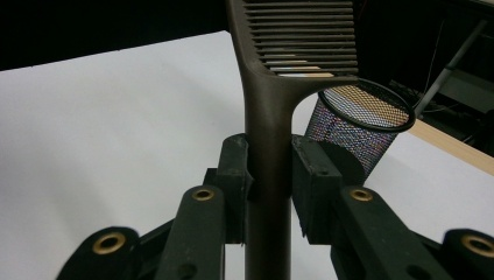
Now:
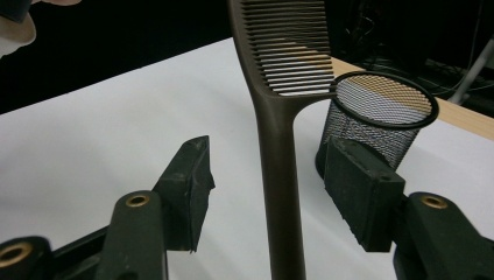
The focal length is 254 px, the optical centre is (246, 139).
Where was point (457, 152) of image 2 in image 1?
[420, 161]
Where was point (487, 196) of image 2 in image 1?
[443, 202]
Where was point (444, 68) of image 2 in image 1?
[405, 89]
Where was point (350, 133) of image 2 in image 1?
[332, 136]
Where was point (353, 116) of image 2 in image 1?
[339, 114]
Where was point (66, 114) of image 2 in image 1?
[30, 89]
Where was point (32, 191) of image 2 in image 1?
out of view
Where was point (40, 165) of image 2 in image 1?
out of view
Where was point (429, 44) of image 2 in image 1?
[394, 66]
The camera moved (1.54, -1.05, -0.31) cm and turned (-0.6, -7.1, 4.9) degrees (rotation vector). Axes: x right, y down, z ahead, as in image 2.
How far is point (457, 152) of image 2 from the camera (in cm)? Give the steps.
Match in image 1: (420, 161)
Lens distortion: small
With the camera's turn undone = (420, 161) rotated by (0.6, 7.1, -4.9) degrees = (472, 143)
Shift in x = 472 - 457 = 15 px
Pixels from centre = 472 - 246 = 226 px
Depth = (focal length · move right - pixels from centre · move ahead) / shift = (254 · 1.54 - 226 · (-0.31)) / 15 = (391.16 - (-70.06)) / 15 = 461.22 / 15 = 30.7 cm
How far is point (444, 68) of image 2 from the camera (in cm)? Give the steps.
Match in image 1: (405, 89)
Lens distortion: small
With the camera's turn undone = (405, 89) rotated by (0.6, 7.1, -4.9) degrees = (448, 65)
Shift in x = 448 - 444 = 4 px, too small to triangulate
Depth ≈ 172.3 cm
